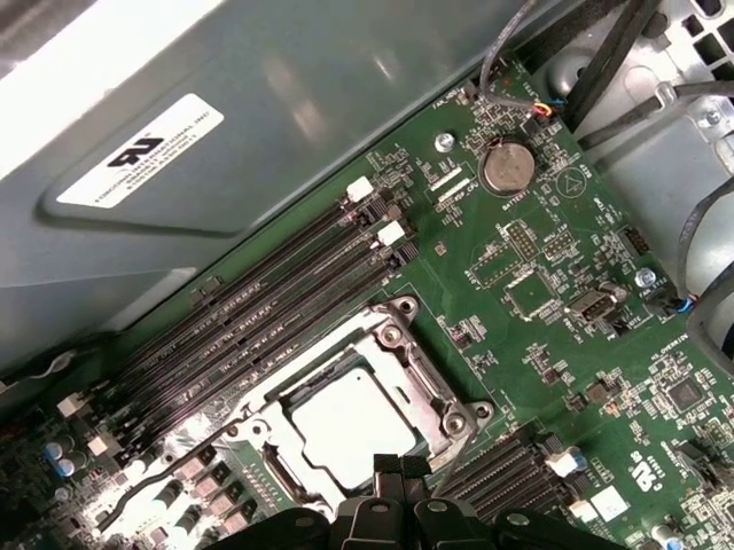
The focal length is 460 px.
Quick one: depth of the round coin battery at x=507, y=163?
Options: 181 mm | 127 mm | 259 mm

181 mm

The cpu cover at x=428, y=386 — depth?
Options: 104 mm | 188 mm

188 mm

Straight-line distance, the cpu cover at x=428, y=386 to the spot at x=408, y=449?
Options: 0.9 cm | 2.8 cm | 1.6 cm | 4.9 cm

2.8 cm

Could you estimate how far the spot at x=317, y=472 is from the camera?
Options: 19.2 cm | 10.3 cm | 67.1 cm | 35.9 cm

19.2 cm

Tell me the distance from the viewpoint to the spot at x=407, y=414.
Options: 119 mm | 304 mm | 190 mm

190 mm

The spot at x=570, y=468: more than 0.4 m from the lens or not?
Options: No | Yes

No

